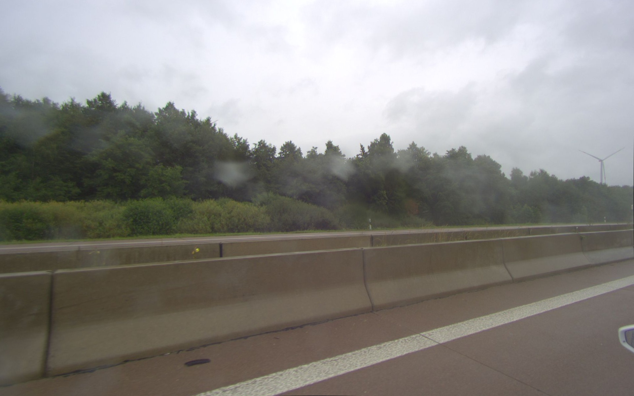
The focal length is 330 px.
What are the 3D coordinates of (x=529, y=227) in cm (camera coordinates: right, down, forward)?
(732, 91, 1134)

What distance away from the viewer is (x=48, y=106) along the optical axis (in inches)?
2008

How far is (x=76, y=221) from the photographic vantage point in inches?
826

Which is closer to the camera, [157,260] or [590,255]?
[157,260]

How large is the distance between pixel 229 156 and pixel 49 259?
4608cm

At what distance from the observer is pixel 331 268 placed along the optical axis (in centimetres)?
440

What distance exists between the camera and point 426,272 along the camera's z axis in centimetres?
527

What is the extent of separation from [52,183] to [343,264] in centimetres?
3907

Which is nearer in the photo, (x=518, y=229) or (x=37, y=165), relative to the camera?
(x=518, y=229)

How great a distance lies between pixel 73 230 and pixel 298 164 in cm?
3020

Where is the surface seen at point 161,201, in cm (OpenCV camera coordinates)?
(-1217, 6, 2504)

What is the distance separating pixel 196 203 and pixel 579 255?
25159 millimetres

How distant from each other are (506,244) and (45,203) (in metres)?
25.7

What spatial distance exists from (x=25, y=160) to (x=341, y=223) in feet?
105

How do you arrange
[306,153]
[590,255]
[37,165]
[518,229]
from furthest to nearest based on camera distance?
[306,153], [37,165], [518,229], [590,255]

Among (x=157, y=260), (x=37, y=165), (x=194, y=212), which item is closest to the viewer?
(x=157, y=260)

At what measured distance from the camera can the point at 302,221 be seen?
28.4m

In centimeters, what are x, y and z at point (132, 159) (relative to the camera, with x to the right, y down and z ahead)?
(-2138, -449, 3712)

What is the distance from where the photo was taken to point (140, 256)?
515 centimetres

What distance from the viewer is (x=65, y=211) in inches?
833

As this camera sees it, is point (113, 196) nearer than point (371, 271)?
No

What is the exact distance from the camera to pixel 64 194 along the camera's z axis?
1275 inches

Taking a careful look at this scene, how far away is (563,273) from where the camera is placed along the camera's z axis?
7.04 meters
